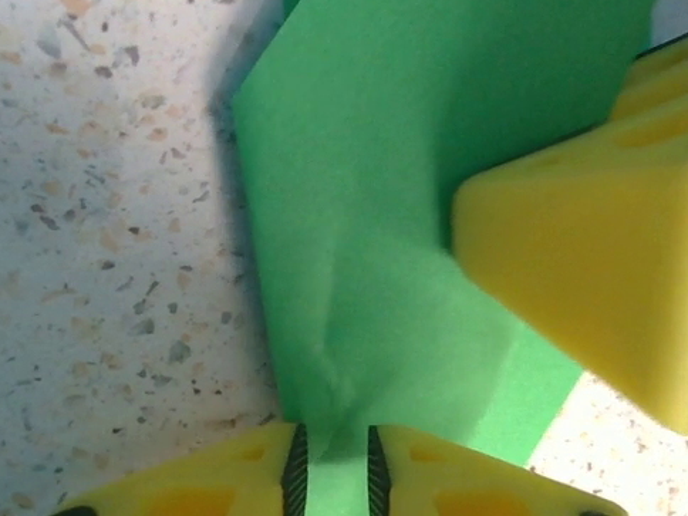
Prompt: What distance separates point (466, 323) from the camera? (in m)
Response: The camera is 0.107m from point (466, 323).

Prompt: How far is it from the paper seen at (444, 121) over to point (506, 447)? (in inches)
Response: About 3.1in apart.

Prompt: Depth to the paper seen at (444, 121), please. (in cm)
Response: Roughly 9.3cm from the viewpoint.

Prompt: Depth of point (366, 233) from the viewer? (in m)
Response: Its depth is about 0.094m.

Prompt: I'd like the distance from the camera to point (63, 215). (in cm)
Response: The camera is 7.6cm from point (63, 215).

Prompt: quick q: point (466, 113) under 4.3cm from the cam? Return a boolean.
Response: false

